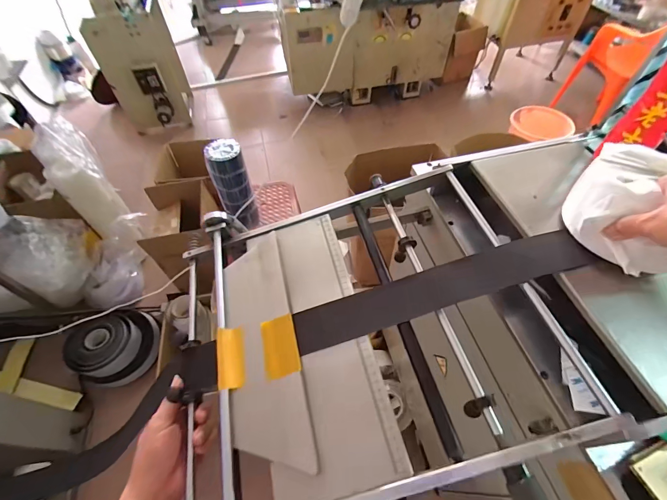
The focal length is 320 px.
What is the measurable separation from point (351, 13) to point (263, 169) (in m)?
1.50

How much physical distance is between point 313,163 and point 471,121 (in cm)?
122.2

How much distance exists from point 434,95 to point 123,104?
2155 mm

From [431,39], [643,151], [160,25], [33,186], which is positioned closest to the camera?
[643,151]

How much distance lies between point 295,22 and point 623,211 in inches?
80.57

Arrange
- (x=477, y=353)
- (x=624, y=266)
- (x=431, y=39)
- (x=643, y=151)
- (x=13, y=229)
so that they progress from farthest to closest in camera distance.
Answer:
(x=431, y=39)
(x=13, y=229)
(x=477, y=353)
(x=643, y=151)
(x=624, y=266)

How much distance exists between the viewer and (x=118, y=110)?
232.7 cm

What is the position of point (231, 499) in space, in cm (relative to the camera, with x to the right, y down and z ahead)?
(-10.3, 25.2, 32.2)

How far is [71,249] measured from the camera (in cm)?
122.5

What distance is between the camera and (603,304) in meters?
0.39

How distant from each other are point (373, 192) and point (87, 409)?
127.6 centimetres

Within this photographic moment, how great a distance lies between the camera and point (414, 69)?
228.9 centimetres

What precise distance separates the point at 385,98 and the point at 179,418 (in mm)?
2436

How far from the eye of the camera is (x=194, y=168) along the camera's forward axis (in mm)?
1533

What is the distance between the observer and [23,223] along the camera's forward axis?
3.611 feet

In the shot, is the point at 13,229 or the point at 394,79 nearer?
the point at 13,229

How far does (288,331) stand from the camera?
0.42 metres

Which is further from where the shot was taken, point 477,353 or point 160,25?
point 160,25

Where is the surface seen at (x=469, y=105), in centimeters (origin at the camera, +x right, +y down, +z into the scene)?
(100.6, -107.5, 236.5)

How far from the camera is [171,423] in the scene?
390 millimetres

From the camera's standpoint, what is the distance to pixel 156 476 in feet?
1.15

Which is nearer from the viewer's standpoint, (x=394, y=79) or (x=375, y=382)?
(x=375, y=382)

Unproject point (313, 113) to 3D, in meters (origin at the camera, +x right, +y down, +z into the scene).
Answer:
(-0.143, -0.966, 2.263)
